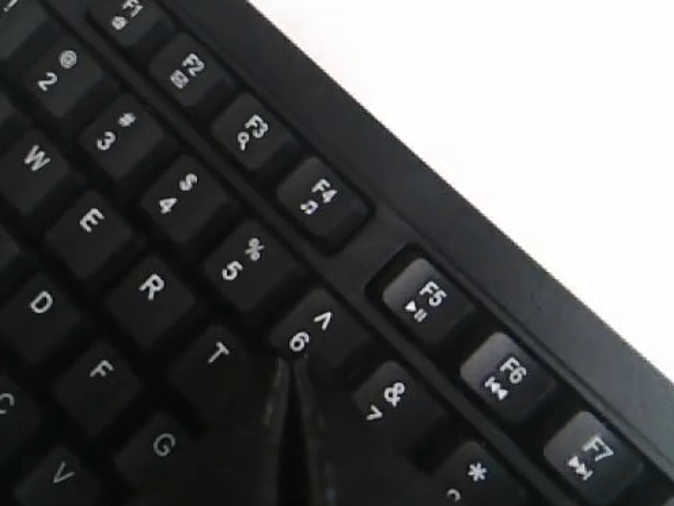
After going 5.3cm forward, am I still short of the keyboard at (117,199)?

no

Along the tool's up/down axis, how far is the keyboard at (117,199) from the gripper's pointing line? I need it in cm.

3.6cm up

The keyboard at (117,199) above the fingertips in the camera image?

yes

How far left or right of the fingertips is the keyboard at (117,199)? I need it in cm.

3.5cm to the left

